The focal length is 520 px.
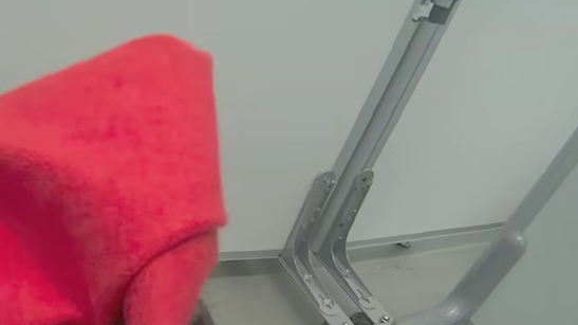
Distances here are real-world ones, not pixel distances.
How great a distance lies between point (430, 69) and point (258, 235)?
35.1 centimetres

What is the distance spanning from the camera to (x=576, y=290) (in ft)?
2.509

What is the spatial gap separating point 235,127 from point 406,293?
0.521 m

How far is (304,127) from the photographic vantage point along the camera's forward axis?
815mm

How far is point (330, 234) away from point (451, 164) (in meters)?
0.256

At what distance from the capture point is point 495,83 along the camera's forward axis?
96.0 cm

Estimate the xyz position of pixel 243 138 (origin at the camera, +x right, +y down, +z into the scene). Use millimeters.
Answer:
(-66, -35, 767)

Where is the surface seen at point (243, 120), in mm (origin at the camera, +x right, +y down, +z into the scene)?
(-65, -58, 750)

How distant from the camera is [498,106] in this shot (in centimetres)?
100.3

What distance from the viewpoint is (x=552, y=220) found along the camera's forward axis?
31.50 inches

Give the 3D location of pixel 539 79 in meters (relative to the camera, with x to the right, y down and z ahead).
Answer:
(0.392, -0.124, 1.007)

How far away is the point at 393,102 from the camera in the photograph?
2.787 feet

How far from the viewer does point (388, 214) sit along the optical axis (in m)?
1.047

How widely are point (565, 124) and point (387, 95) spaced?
1.460 ft

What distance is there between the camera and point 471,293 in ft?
2.893

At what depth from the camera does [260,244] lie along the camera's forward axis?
905 millimetres

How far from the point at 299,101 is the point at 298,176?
0.437ft
